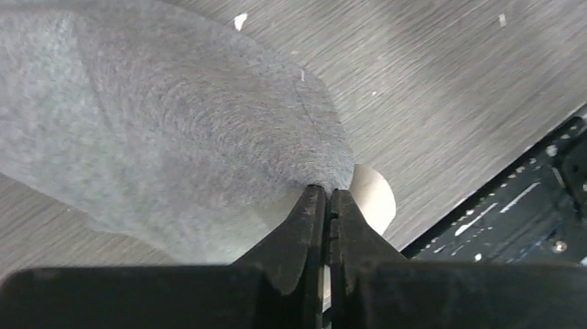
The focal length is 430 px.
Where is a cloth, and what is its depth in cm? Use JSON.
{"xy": [106, 95], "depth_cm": 22.6}
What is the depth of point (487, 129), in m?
0.318
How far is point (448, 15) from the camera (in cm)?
29.5
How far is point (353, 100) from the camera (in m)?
0.284
